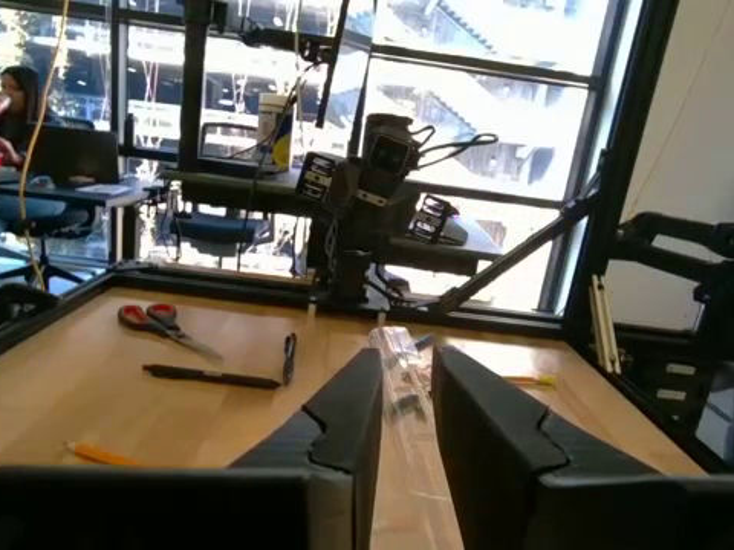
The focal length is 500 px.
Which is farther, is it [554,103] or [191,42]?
[554,103]

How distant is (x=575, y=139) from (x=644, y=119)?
292.5cm

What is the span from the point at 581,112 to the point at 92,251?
336.8 centimetres

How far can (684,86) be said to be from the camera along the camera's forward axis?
301.8 centimetres

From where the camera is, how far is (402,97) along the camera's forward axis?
333.3 centimetres

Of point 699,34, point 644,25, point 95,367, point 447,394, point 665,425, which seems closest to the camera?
point 447,394

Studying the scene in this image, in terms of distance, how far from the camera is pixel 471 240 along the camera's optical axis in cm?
120.5

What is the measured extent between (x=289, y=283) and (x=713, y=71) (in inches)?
129.43

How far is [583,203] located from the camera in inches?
30.02

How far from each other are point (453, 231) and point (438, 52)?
8.015 feet

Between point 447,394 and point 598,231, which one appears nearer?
point 447,394

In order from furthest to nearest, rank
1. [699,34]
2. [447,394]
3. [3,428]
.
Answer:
1. [699,34]
2. [3,428]
3. [447,394]

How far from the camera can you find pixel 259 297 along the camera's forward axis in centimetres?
79.0

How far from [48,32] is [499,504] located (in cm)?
396.0

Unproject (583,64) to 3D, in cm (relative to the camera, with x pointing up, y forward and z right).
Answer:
(137.3, 327.9, 140.9)

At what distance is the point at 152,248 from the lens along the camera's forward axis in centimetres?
263.7

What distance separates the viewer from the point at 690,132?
3.08 meters

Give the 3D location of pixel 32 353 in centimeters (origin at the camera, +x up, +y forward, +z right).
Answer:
(-8.6, 52.2, -36.6)

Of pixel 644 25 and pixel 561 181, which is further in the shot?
pixel 561 181

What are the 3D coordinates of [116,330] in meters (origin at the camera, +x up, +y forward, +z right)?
(-0.071, 0.611, -0.316)

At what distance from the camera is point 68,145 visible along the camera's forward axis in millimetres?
2266

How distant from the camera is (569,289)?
2.654ft

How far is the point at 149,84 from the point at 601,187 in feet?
10.59
